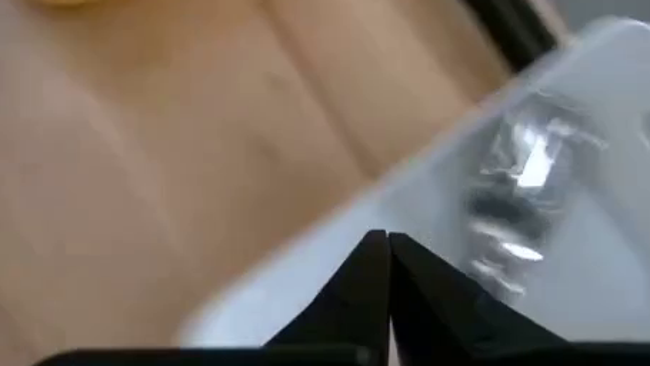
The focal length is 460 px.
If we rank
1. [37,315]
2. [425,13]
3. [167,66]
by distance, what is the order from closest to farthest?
[37,315], [167,66], [425,13]

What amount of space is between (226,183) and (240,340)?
66mm

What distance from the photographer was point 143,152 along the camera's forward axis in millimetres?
201

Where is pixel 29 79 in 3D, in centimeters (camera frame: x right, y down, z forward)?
(-12.4, -4.4, 19.9)

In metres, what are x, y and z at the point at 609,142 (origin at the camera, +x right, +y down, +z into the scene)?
(0.123, -0.018, 0.193)

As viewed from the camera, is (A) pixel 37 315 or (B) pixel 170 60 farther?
(B) pixel 170 60

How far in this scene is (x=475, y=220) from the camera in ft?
0.69

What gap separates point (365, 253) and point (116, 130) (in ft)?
0.49

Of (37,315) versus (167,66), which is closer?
(37,315)

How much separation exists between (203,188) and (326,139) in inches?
2.28

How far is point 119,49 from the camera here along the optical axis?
8.08 inches

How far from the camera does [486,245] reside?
0.21m

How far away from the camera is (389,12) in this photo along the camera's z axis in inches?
8.87

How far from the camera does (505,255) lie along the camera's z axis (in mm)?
211

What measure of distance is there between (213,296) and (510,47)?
18.3cm

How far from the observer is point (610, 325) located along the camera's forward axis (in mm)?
211

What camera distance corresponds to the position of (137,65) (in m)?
0.20

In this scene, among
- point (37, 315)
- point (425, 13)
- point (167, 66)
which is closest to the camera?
point (37, 315)

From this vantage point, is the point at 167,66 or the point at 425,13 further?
the point at 425,13

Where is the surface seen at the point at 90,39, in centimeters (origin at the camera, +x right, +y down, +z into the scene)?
(-10.2, -6.3, 20.4)

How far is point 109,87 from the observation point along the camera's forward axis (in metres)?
0.20

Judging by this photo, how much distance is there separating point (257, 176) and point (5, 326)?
0.369ft

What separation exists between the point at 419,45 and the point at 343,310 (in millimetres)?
185
